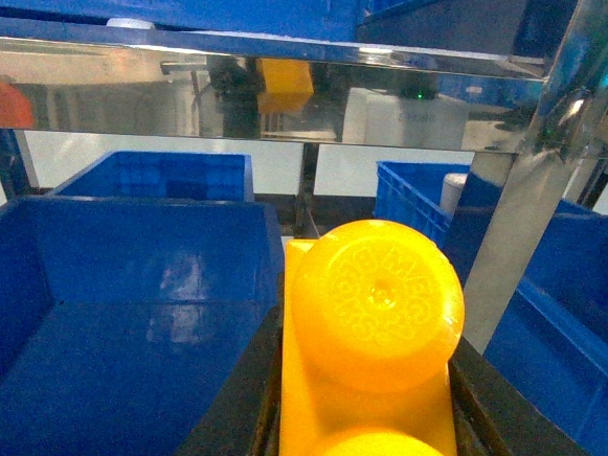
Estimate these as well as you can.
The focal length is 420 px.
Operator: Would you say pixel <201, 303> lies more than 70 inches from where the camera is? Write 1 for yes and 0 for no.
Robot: 0
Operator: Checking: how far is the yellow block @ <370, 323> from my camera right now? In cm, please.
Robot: 6.5 centimeters
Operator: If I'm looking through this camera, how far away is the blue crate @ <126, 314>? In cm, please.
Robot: 63.0 centimeters
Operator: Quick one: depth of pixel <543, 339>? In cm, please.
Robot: 44.8 centimeters
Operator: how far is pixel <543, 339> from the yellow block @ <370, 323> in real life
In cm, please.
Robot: 46.9 centimeters
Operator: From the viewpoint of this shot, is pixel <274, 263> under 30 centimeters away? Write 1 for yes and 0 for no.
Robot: 0
